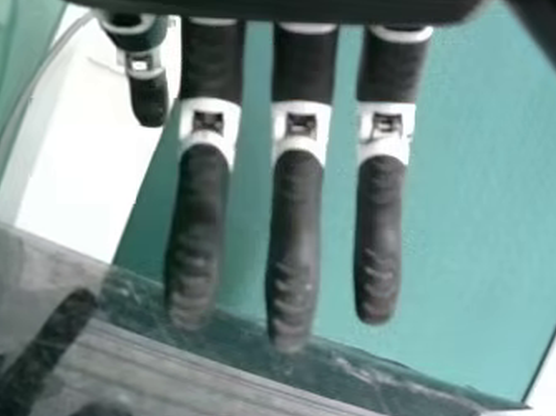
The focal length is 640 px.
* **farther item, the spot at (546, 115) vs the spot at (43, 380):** spot at (546, 115)
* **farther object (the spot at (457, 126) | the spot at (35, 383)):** spot at (457, 126)
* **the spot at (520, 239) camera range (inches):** 26.4
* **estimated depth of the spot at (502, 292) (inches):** 27.0
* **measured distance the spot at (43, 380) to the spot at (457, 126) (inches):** 22.7
